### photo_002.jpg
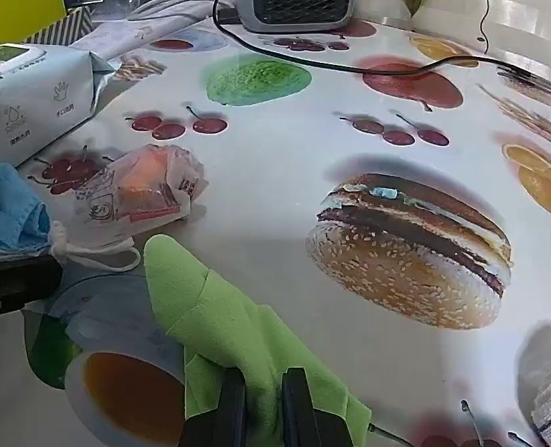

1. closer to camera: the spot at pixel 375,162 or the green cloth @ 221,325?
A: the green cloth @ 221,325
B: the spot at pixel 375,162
A
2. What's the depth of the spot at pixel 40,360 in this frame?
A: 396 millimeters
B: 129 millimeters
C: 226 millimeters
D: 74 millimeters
B
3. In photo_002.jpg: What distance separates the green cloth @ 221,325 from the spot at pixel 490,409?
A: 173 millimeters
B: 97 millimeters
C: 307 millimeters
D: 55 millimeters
B
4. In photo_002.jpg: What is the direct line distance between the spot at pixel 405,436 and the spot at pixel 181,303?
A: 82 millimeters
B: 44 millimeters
A
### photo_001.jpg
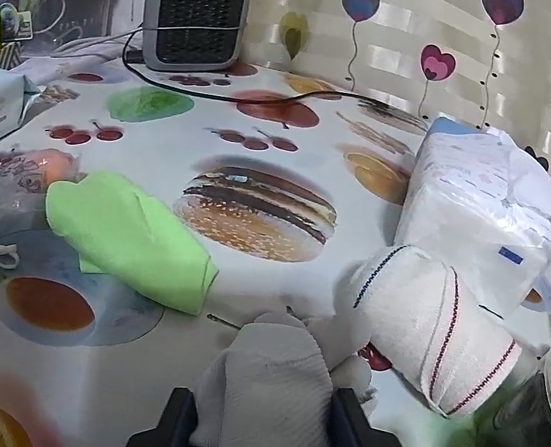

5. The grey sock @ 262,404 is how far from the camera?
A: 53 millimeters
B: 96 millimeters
B
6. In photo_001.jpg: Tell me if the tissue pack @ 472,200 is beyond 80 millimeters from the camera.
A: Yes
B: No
A
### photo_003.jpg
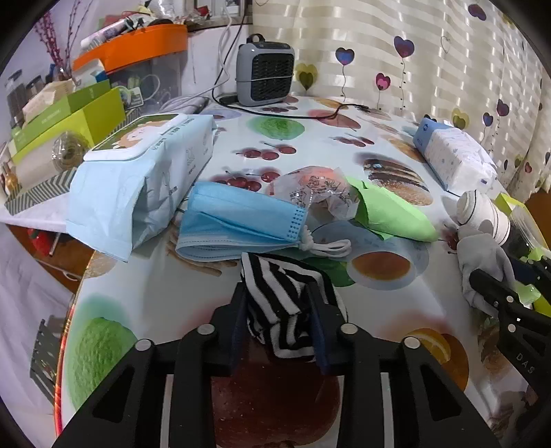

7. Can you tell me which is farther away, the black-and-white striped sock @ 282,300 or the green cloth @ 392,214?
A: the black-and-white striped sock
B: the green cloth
B
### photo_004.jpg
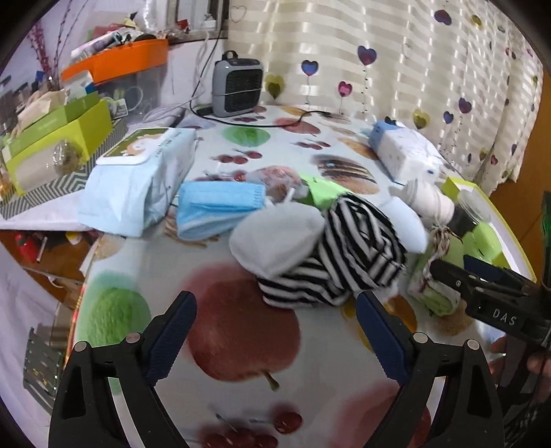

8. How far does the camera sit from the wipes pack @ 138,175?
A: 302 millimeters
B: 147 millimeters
B
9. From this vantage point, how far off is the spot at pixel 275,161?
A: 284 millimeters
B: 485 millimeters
A
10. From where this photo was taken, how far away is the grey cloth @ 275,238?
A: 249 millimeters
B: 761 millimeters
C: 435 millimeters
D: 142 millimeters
D
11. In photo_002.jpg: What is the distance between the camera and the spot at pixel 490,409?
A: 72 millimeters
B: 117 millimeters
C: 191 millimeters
B
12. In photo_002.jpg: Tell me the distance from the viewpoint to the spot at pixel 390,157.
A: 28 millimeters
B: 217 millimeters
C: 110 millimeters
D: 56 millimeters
B
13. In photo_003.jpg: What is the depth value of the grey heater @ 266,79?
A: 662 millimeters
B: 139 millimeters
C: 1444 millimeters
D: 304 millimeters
D
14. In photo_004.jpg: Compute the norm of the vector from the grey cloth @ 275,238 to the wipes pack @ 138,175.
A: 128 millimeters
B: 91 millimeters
A
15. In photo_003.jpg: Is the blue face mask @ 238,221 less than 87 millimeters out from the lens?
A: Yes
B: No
B
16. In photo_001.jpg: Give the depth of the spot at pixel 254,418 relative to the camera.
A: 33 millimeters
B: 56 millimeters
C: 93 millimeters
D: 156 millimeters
C
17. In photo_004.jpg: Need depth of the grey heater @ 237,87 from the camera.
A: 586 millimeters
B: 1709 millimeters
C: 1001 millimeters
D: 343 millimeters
D
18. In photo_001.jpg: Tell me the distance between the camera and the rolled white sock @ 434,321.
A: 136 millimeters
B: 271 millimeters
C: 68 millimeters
A
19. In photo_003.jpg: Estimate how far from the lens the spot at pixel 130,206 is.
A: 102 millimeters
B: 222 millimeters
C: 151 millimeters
A
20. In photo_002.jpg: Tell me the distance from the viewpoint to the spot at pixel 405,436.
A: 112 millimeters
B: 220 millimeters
A
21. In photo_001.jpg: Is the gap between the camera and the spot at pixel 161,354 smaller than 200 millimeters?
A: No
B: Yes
B
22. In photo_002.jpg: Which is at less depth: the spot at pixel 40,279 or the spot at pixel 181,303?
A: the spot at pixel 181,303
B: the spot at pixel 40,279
A
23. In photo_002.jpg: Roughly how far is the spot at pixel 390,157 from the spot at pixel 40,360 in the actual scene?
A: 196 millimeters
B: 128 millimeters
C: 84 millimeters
A
